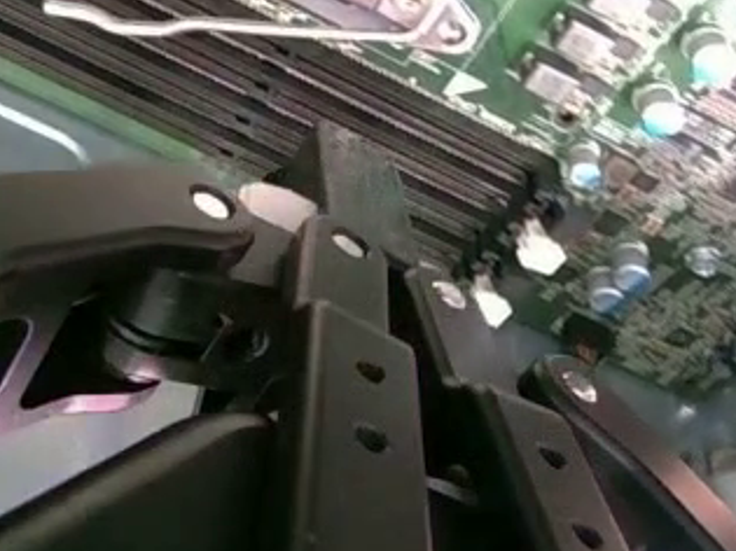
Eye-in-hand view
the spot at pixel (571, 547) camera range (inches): 3.4
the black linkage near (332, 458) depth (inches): 3.2
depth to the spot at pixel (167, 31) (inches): 7.7
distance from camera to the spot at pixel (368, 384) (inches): 3.7
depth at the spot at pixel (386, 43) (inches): 7.7
